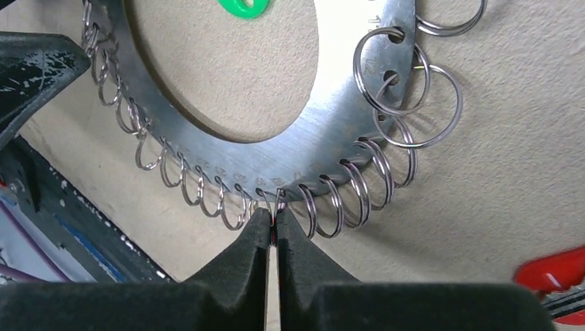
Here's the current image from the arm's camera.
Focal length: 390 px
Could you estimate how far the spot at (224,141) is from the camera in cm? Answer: Roughly 15.8 cm.
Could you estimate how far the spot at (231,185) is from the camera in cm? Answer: Roughly 17.0 cm.
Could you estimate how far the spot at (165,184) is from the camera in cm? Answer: Roughly 20.8 cm.
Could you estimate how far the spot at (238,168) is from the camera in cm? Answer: Roughly 16.1 cm.
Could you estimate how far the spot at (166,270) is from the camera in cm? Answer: Roughly 26.9 cm.
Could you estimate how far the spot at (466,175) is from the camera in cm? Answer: Roughly 11.1 cm.
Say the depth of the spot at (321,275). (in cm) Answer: Around 8.2 cm.
